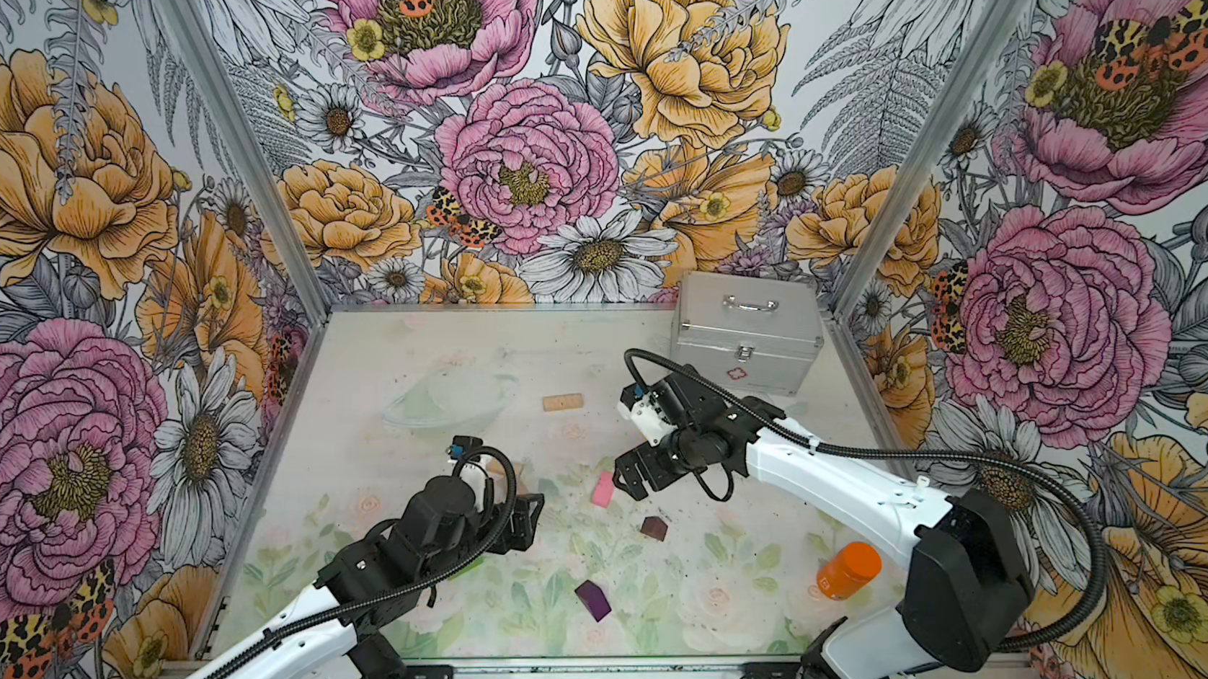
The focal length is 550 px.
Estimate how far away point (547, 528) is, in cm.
91.4
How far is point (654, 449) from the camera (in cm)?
76.2
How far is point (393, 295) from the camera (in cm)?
125.9
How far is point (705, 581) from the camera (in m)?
0.868
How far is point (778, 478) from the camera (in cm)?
57.2
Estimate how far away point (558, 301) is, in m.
1.275
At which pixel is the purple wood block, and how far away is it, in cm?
(592, 597), 83.3 cm
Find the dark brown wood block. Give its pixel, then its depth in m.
(653, 525), 0.895 m
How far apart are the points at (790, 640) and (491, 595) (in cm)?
44.8
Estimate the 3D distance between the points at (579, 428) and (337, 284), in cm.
64.5
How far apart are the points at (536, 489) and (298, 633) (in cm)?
49.9
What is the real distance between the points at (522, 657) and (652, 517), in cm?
29.6
